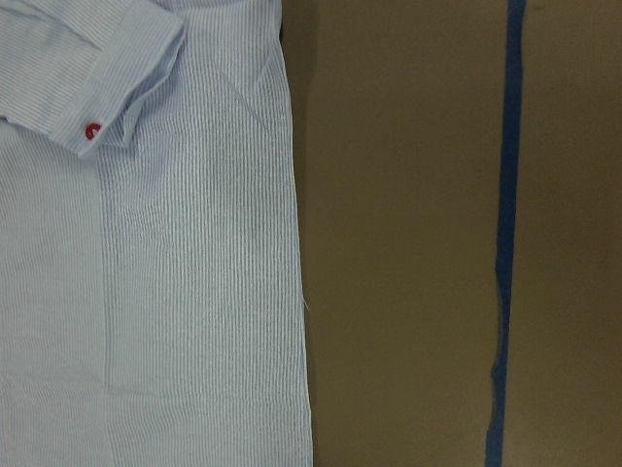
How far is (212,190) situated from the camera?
311mm

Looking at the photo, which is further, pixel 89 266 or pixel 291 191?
pixel 89 266

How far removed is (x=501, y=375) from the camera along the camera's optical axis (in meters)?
0.277

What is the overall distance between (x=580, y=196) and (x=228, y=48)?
235 mm

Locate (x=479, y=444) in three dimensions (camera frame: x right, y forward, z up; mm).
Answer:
(106, 284, -134)

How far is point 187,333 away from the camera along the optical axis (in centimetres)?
32.2

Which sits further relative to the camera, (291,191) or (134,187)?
(134,187)

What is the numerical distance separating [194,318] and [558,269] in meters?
0.239

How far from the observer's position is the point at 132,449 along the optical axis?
342 millimetres

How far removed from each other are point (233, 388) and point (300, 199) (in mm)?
142

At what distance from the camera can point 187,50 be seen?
30.2 cm

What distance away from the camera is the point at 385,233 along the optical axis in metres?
0.286

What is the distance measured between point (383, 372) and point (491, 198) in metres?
0.129

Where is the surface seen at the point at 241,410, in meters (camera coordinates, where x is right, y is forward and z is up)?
(-0.050, 0.318, -0.126)

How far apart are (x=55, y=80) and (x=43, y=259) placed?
0.136 m

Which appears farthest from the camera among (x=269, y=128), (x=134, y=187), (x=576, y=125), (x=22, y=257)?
(x=22, y=257)

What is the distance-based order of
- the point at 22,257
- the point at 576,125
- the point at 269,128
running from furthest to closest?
the point at 22,257 > the point at 269,128 > the point at 576,125

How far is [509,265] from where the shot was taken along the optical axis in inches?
10.66

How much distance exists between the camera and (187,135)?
31.0 cm

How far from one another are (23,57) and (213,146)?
0.548 feet

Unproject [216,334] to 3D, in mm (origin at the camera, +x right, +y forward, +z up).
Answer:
(-68, 318, -72)

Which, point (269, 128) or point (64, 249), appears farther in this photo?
point (64, 249)

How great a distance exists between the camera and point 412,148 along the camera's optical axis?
278 mm
